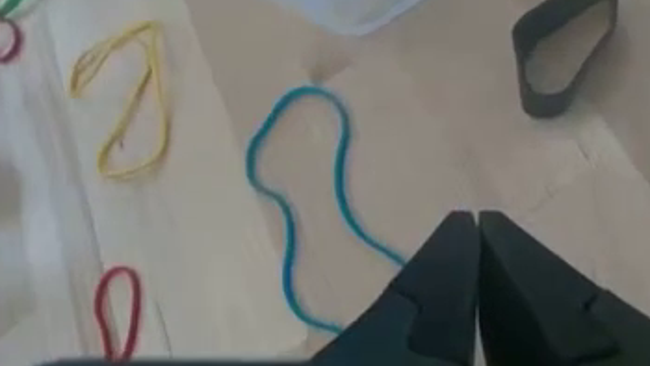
### In terms of distance to the camera, which is greater: point x=41, y=220 or point x=385, y=93?
Point x=41, y=220

### Find the distance between point x=99, y=296 and the camera. In meters, please.
~0.315m

### For point x=80, y=355 and point x=327, y=318, whose distance to the camera is larger?
Point x=80, y=355

### Depth of point x=205, y=327 from the viewer? In meters, please.
~0.277m

